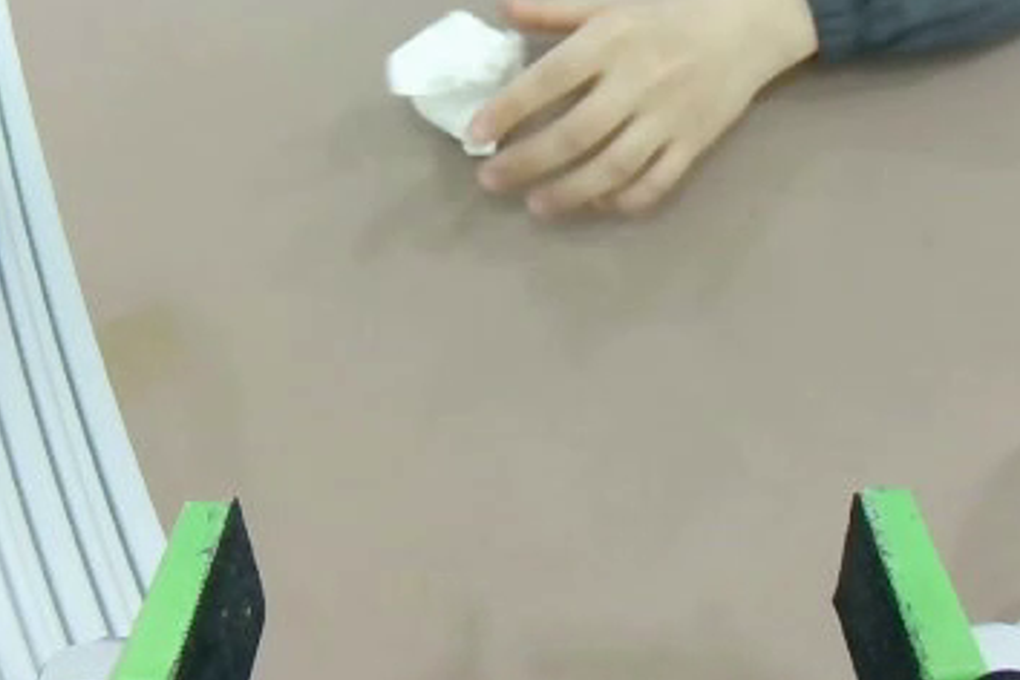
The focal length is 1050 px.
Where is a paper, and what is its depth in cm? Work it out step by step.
Location: (453, 70)
Edge pixels: (433, 123), (476, 19)
Apparent size = sqrt((476 - 433)**2 + (123 - 19)**2) = 113 px
True size ~ 5.7 cm
Depth = focal length * true size / apparent size = 1050 * 5.7 / 113 = 53.0 cm
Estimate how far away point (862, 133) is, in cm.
51.8
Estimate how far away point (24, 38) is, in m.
0.56
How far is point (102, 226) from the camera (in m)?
0.51
